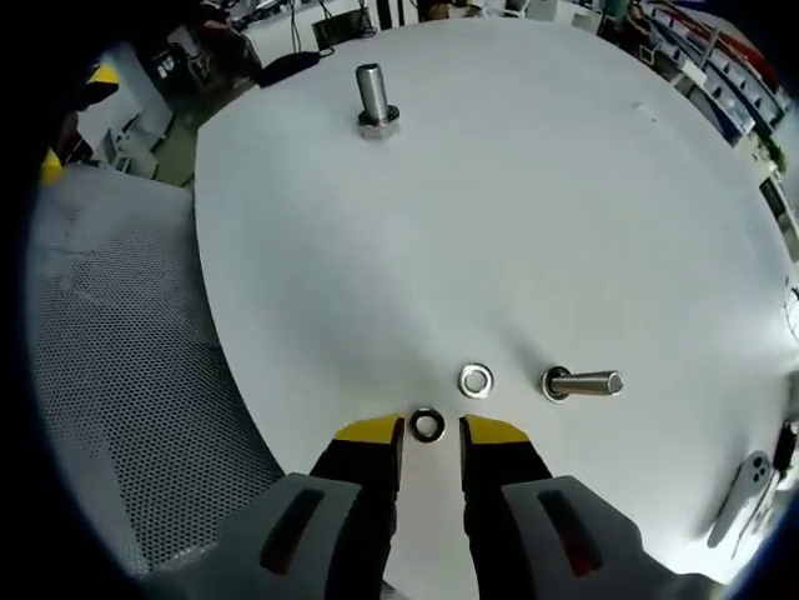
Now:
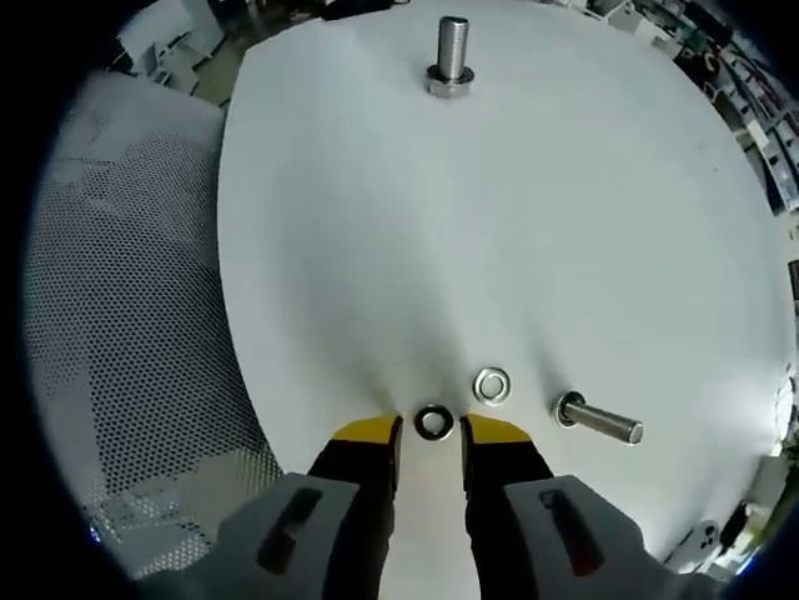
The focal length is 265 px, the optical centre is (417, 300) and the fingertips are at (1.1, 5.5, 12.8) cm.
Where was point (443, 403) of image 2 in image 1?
[433, 406]
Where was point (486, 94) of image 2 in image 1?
[414, 125]
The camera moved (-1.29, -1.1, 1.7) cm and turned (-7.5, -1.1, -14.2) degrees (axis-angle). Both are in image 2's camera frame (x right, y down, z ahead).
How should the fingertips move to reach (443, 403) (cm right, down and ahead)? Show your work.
Same point in image 1: (433, 406)
Lens distortion: small
Corrected for the turn = (433, 406) rotated by (7.5, 1.1, 14.2) degrees = (416, 369)
Shift in y = 369 - 403 = -34 px
Pixels from centre = 369 - 300 = 69 px
Depth = (focal length * move down - pixels from centre * move ahead) / shift = (265 * (-1.1) - 69 * 1.7) / (-34) = (-291.5 - 117.3) / (-34) = -408.8 / (-34) = 12.0 cm
Right of the camera ~ 1.2 cm
Down from the camera ~ 4.9 cm
Offset = (right, down, depth) - fingertips = (1.2, 4.9, 12.0) - (1.1, 5.5, 12.8) = (0.1, -0.6, -0.8) cm
Between the fingers? yes
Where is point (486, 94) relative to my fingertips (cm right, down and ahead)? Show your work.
Same point in image 1: (414, 125)
Lens distortion: too large to triangulate
Depth by eye ~ 15.8 cm
Right of the camera ~ 5.5 cm
Down from the camera ~ -16.4 cm
Offset = (right, down, depth) - fingertips = (5.5, -16.4, 15.8) - (1.1, 5.5, 12.8) = (4.4, -21.9, 3.0) cm
Between the fingers? no
